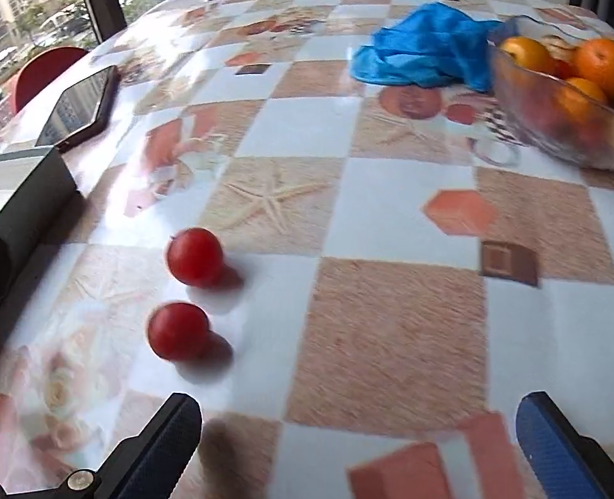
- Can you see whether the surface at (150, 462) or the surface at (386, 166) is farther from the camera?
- The surface at (386, 166)
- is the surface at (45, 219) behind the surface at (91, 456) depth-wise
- Yes
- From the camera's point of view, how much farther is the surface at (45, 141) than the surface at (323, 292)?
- Roughly 138 mm
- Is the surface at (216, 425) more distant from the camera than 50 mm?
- Yes
